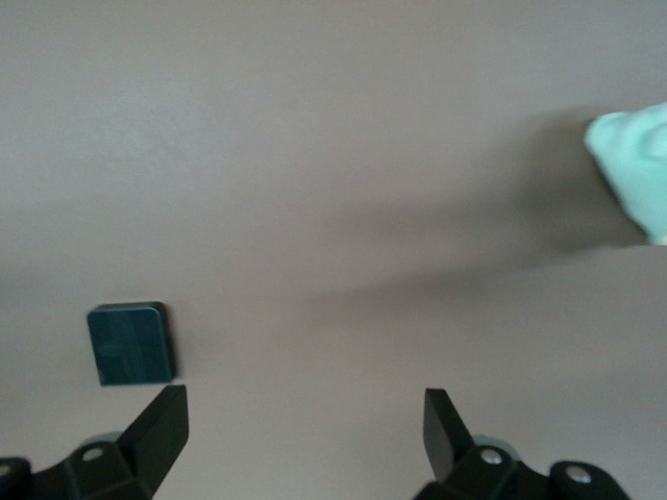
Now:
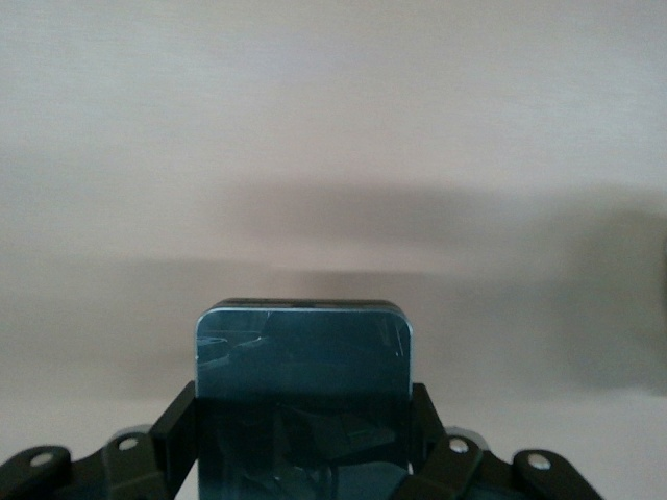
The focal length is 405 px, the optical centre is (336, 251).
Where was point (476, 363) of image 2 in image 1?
[477, 251]
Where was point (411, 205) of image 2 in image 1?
[405, 161]
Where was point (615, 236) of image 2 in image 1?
[544, 146]
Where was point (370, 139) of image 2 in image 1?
[371, 129]
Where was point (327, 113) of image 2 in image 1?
[343, 121]
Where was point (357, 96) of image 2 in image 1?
[357, 107]
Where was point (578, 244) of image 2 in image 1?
[521, 157]
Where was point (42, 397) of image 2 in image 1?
[222, 326]
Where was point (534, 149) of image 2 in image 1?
[471, 107]
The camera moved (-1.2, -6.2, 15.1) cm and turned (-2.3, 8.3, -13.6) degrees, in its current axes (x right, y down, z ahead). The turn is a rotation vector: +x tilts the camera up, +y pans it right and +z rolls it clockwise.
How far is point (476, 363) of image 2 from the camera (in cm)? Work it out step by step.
Match in image 1: (477, 251)
Lens distortion: small
With the camera's turn undone = (477, 251) rotated by (2.3, -8.3, 13.6) degrees = (413, 260)
Disparity in y = 260 − 363 = -103 px
Pixels from centre = 260 − 251 = 9 px
Depth = (focal length × move down − pixels from centre × move ahead) / disparity = (405 × (-6.2) − 9 × 15.1) / (-103) = (-2511 − 135.9) / (-103) = -2646.9 / (-103) = 25.7 cm
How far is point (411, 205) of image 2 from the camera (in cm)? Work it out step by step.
Match in image 1: (405, 161)
Lens distortion: small
With the camera's turn undone = (405, 161) rotated by (2.3, -8.3, 13.6) degrees = (367, 157)
Disparity in y = 157 − 205 = -48 px
Pixels from centre = 157 − 251 = -94 px
Depth = (focal length × move down − pixels from centre × move ahead) / disparity = (405 × (-6.2) − (-94) × 15.1) / (-48) = (-2511 − (-1419.4)) / (-48) = -1091.6 / (-48) = 22.7 cm
